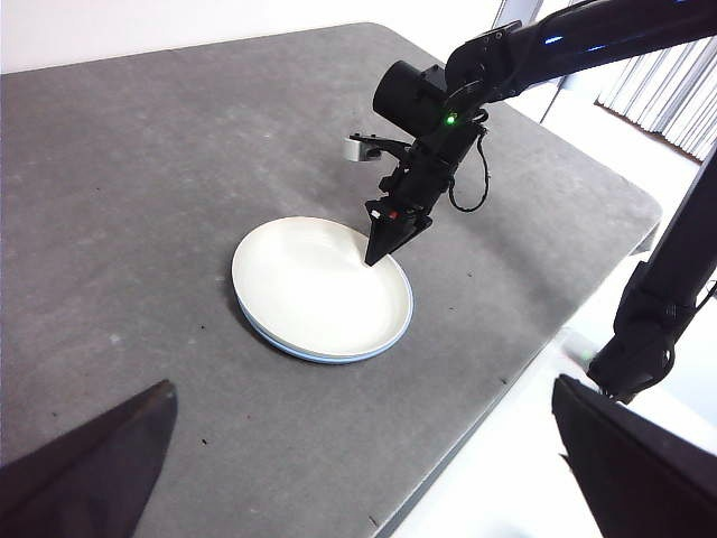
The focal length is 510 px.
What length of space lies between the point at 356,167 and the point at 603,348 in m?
0.431

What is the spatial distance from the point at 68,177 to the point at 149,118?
0.169 metres

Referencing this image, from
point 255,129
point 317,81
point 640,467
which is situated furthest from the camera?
point 317,81

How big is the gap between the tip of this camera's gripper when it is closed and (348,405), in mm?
394

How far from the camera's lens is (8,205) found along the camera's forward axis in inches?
22.20

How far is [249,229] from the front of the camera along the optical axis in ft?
2.093

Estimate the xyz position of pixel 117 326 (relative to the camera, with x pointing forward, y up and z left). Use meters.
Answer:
(0.496, -0.055, 0.242)

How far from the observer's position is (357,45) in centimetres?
110.5

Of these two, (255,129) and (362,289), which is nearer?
(362,289)

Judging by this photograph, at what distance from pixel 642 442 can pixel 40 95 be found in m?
0.842

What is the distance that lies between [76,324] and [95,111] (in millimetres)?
372

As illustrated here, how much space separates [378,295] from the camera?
0.596 meters

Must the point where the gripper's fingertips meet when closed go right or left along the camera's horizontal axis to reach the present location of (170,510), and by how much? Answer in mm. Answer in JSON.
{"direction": "left", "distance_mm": 154}

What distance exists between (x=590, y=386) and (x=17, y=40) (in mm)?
886

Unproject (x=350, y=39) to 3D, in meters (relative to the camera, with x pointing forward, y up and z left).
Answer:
(1.113, 0.501, 0.037)

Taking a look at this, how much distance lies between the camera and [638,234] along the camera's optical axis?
0.867 m

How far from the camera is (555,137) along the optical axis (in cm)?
104.6

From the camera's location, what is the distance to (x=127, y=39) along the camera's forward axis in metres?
0.826

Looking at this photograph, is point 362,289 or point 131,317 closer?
point 131,317

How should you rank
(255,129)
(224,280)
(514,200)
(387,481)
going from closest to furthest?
(387,481) → (224,280) → (255,129) → (514,200)

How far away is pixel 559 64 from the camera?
0.443 meters

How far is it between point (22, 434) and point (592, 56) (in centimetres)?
55.6

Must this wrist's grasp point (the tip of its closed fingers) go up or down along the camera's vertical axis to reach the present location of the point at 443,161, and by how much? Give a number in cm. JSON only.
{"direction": "up", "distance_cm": 14.3}

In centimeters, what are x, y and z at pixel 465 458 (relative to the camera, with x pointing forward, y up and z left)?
(50.0, -18.5, -9.6)

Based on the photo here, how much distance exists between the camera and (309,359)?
20.42 inches

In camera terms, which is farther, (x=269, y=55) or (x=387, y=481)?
(x=269, y=55)

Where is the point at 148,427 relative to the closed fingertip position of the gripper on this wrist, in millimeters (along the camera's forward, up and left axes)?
(-15, -4, 47)
